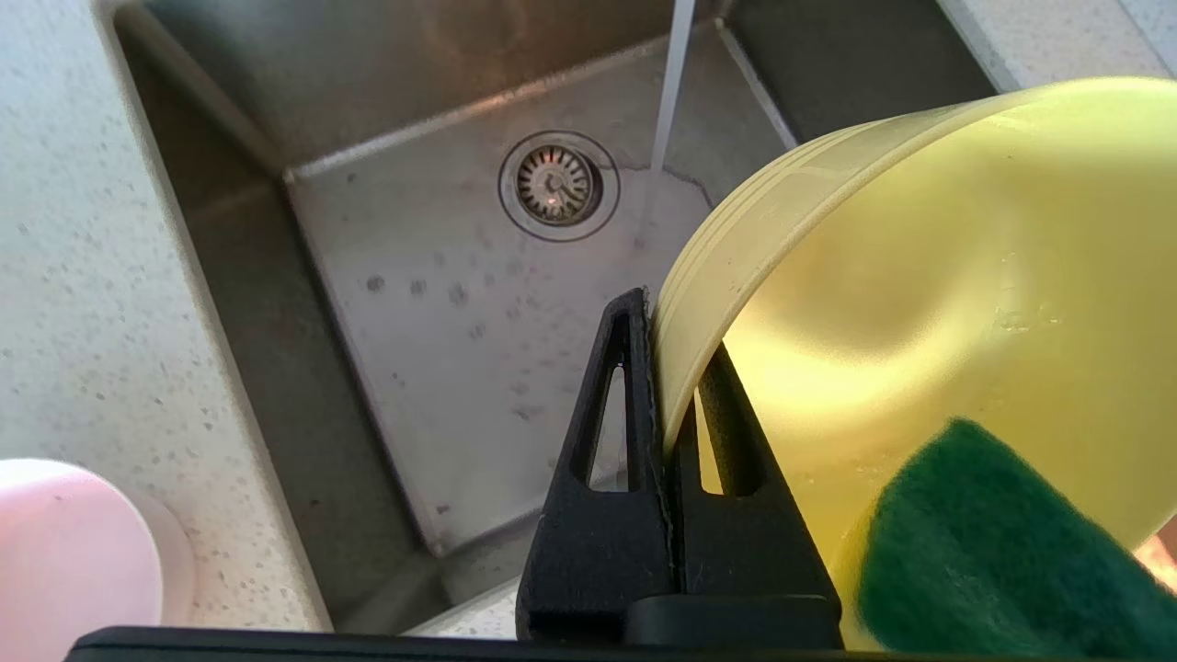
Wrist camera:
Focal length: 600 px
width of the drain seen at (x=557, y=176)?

11.5 centimeters

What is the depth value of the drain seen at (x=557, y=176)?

58.0 centimeters

